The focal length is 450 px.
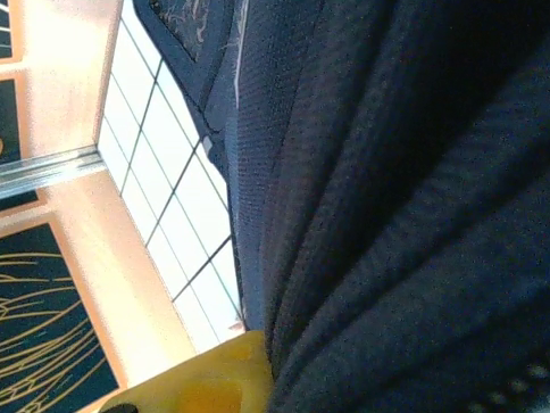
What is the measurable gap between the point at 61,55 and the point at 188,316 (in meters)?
0.414

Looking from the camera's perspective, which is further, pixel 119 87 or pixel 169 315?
pixel 169 315

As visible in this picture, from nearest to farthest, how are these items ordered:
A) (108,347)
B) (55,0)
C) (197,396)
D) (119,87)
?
(197,396), (55,0), (119,87), (108,347)

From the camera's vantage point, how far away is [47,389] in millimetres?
680

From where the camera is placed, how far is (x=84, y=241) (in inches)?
31.09

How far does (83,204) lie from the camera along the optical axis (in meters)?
0.817

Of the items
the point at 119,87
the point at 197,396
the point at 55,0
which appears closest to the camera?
the point at 197,396

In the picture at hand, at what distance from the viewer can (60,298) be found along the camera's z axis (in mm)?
737

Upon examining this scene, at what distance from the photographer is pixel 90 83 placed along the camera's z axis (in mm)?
671

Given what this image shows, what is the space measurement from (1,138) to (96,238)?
225mm

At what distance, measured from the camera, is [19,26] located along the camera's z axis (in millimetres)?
522

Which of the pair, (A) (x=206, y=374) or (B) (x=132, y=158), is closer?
(A) (x=206, y=374)

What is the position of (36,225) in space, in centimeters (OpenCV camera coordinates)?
(-41.1, 3.3, 77.0)

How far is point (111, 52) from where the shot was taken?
589mm

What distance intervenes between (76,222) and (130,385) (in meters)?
0.294

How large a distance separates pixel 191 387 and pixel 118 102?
62.2 cm

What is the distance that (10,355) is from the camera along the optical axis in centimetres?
67.9

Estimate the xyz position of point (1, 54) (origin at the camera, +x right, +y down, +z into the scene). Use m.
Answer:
(-0.340, -0.189, 0.545)

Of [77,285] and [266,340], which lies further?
[77,285]

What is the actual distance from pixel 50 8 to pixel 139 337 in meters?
0.515

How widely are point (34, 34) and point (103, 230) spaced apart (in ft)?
1.218

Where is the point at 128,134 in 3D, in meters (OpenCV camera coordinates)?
(-0.209, -0.103, 0.637)

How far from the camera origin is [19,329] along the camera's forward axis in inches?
27.47
